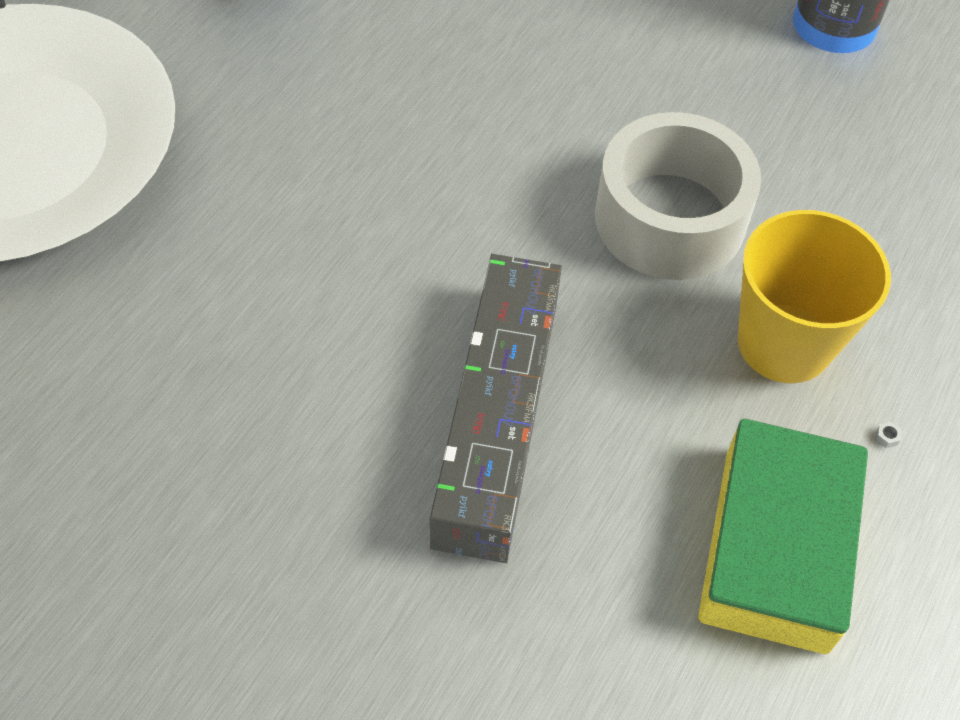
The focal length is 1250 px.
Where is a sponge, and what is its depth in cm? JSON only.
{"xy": [786, 537], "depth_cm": 65.9}
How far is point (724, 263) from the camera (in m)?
0.798
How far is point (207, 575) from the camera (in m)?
0.679
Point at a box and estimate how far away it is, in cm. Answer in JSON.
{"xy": [495, 410], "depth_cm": 69.2}
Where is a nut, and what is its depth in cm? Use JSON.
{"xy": [890, 429], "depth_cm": 73.6}
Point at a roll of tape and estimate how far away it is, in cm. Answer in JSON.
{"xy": [687, 158], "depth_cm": 82.5}
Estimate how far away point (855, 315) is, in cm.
73.3
